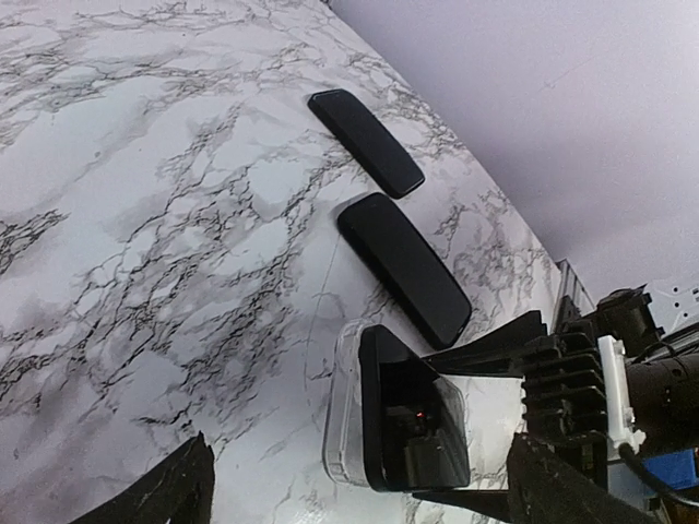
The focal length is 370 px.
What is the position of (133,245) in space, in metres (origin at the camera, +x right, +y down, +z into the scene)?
(-0.140, -0.015, 0.203)

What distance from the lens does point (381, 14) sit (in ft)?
1.983

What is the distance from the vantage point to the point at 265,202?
0.281 meters

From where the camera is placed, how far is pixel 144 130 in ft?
0.794

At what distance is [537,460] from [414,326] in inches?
9.27

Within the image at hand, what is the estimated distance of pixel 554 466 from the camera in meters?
0.069

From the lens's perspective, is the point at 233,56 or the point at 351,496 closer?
the point at 351,496

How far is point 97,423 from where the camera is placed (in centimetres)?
14.8

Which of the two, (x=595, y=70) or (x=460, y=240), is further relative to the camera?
(x=595, y=70)

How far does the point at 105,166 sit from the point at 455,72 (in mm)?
596

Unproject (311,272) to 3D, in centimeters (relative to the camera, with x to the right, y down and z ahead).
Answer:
(-3.4, 0.2, 27.6)

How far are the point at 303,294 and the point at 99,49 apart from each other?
0.989 feet

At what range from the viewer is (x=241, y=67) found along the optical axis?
344 mm

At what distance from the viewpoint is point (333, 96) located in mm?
390

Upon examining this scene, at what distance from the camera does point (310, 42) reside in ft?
1.499

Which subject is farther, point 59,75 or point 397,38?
point 397,38

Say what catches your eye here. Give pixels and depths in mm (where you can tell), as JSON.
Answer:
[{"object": "clear phone case", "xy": [341, 409]}, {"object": "black phone-shaped slab", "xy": [404, 268], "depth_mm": 319}]

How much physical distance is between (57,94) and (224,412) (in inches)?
10.85
